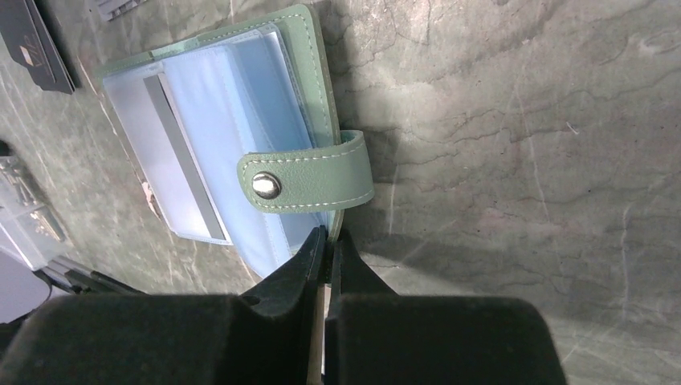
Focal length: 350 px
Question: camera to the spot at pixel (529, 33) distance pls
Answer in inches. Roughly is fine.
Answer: Relative to the camera, the spot at pixel (529, 33) sits at a depth of 3 inches.

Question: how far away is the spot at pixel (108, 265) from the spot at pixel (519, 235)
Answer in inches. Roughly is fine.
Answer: From the spot at pixel (519, 235) to the spot at pixel (108, 265) it is 17 inches.

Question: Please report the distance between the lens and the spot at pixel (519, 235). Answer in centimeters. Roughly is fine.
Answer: The camera is separated from the spot at pixel (519, 235) by 11 centimeters.

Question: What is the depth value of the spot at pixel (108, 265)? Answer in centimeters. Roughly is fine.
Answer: Seen from the camera, the spot at pixel (108, 265) lies at a depth of 39 centimeters.

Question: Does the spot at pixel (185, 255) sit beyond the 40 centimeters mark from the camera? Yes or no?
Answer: No

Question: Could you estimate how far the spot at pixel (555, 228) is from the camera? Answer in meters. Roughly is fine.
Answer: From the viewpoint of this photo, the spot at pixel (555, 228) is 0.10 meters away.

